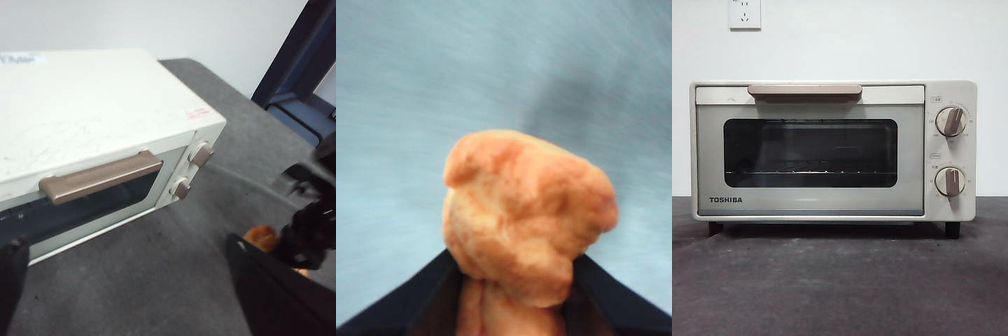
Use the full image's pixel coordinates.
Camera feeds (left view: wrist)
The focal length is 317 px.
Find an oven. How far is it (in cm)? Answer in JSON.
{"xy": [52, 119], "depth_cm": 33.2}
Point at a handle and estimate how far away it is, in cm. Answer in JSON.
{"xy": [102, 176], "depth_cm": 31.1}
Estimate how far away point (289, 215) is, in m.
0.667
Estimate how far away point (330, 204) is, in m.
0.381
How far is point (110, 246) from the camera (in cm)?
48.8
